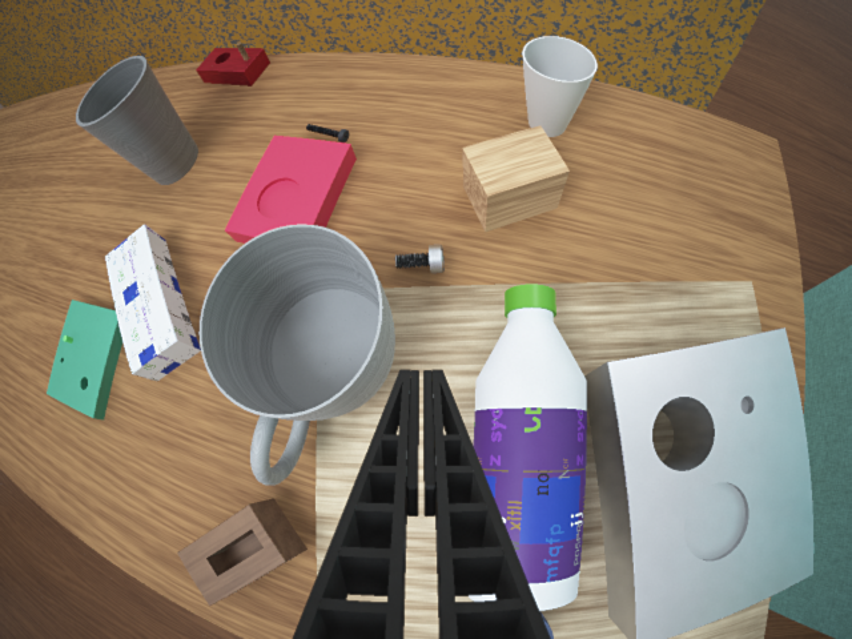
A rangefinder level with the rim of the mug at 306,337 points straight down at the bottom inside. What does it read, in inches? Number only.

3.0

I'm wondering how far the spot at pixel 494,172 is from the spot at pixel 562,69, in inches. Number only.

4.8

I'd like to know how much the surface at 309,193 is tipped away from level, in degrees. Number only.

0

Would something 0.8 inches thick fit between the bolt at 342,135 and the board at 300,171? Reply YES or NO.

NO

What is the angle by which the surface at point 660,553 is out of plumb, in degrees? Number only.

90

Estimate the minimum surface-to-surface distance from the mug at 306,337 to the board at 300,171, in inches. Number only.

0.9

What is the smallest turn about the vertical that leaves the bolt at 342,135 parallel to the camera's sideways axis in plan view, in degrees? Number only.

25

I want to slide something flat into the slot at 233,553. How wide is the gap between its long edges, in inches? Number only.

0.5

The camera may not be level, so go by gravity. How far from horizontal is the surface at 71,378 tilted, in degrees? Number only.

0

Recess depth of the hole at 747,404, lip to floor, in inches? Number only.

0.2

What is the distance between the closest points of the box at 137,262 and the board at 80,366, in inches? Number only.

0.3

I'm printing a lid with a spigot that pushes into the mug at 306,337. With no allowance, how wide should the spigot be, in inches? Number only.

3.8

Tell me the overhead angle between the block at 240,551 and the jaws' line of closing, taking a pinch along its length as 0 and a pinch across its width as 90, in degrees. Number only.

36

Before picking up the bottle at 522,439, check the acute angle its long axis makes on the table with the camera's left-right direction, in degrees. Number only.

87

